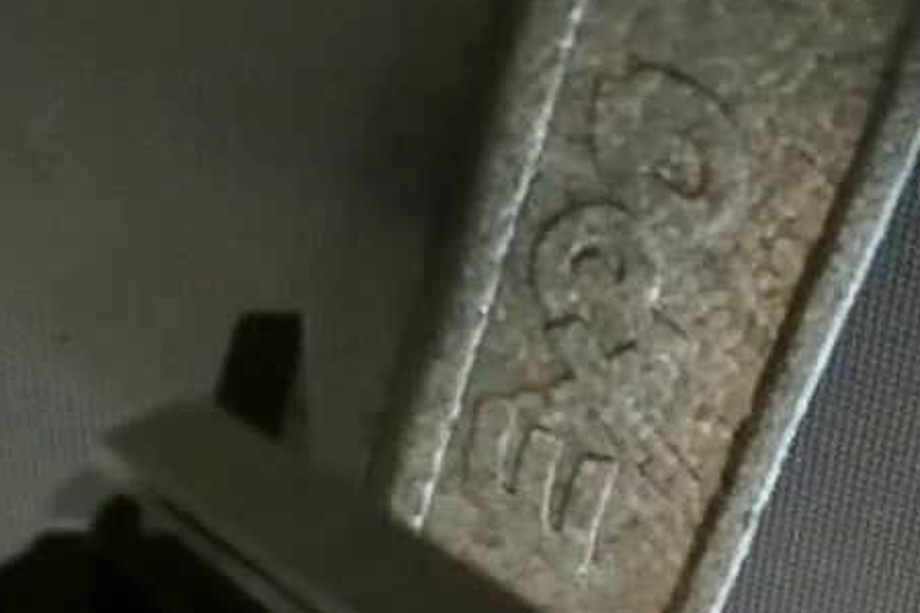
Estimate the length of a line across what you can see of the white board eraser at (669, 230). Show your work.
Physical span ≈ 4.9 cm
Edges: (481, 150), (852, 309)
Span in the image = √((852 − 481)² + (309 − 150)²) = 404 px
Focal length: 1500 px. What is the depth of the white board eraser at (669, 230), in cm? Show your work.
Depth = focal length × physical span ÷ span in the image = 1500 × 4.9 ÷ 404 = 18.2 cm
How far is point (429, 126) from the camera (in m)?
0.21
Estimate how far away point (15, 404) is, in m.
0.24
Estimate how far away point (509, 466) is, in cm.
19.6
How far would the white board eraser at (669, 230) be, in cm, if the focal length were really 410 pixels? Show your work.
Depth = focal length × physical span ÷ span in the image = 410 × 4.9 ÷ 404 = 5.0 cm
